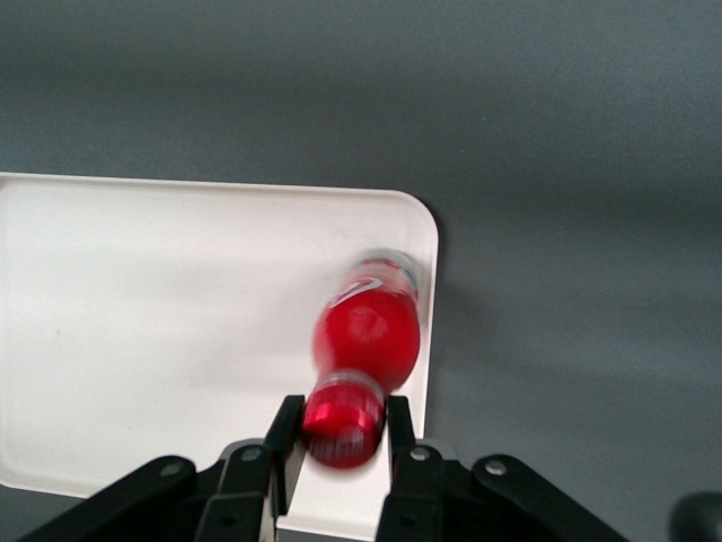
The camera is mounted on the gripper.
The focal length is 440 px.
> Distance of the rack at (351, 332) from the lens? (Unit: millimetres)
not in the image
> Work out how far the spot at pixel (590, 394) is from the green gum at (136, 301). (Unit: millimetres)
green gum not found
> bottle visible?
yes
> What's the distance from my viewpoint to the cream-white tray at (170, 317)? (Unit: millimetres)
344 millimeters
